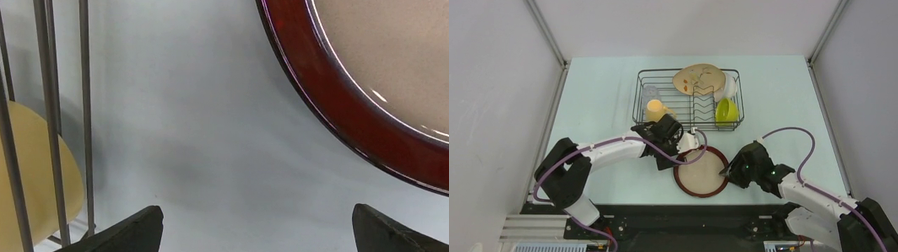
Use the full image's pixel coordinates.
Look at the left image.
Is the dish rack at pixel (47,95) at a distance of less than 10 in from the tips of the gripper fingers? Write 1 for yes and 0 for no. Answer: 1
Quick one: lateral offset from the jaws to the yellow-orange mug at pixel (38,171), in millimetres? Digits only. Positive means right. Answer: -112
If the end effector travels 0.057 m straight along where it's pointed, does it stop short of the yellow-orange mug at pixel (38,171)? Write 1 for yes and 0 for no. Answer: 0
